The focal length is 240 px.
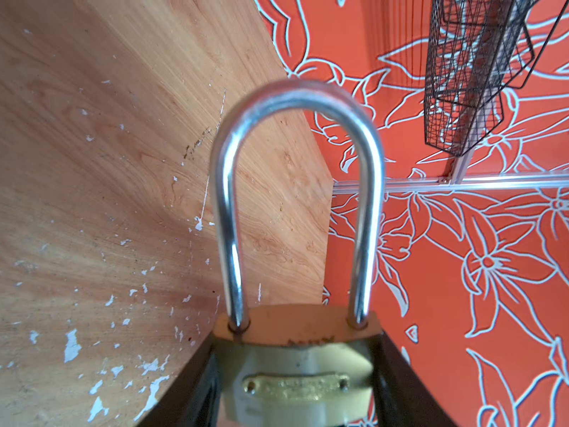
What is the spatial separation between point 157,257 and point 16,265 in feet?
0.31

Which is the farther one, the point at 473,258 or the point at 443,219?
the point at 443,219

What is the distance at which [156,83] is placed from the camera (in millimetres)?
237

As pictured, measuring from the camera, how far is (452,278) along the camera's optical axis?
681 mm

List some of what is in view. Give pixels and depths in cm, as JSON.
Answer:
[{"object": "brass padlock", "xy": [299, 370], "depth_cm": 7.6}, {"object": "steel shackle", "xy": [295, 96], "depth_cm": 5.5}]

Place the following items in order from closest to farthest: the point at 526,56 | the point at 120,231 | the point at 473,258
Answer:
the point at 120,231 → the point at 526,56 → the point at 473,258

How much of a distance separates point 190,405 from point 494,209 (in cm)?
91.5

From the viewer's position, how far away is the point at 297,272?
1.833ft

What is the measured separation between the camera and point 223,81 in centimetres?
32.6

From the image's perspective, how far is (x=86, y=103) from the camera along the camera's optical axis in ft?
0.61

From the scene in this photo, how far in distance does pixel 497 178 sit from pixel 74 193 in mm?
964

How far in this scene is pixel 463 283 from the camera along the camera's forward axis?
2.184 ft

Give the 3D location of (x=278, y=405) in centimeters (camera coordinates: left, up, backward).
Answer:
(0.2, -5.8, -7.9)

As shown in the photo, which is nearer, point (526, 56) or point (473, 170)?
point (526, 56)

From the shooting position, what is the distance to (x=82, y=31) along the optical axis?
0.599 ft

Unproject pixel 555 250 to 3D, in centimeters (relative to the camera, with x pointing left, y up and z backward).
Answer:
(-72.2, -9.3, -60.7)

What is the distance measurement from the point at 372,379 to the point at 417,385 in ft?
0.07

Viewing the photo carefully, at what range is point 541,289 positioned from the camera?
0.59 metres
